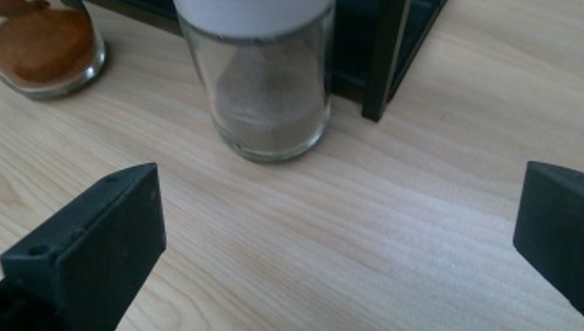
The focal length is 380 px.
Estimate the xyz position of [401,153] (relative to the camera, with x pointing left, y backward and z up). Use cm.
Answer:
(-5.6, -19.3, 0.6)

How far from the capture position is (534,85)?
8.42 inches

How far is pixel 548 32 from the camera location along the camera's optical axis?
9.41 inches

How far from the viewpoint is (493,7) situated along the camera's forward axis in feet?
0.84

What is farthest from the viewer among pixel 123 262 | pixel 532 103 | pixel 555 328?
pixel 532 103

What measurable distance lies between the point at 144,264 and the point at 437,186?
5.69 inches

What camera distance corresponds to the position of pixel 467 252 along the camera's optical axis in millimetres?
164

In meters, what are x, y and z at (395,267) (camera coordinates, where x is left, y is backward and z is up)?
(-0.045, -0.162, -0.044)

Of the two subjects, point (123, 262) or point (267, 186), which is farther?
point (267, 186)

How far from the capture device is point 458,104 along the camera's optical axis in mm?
208

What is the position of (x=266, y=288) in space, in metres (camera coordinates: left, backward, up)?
(0.011, -0.160, -0.051)

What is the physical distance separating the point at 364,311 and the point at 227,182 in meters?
0.09

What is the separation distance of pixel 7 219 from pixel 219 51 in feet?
0.46

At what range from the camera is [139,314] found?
0.513 feet

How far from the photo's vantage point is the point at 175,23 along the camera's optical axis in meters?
0.24

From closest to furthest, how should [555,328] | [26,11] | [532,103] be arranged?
[555,328] → [26,11] → [532,103]

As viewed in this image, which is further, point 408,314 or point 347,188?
point 347,188

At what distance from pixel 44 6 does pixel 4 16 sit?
0.056ft

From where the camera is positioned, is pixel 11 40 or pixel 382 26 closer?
pixel 382 26

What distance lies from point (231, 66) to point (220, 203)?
73mm

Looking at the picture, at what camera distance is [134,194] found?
0.240 ft

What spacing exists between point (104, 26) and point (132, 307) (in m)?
0.20

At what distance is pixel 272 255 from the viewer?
167mm
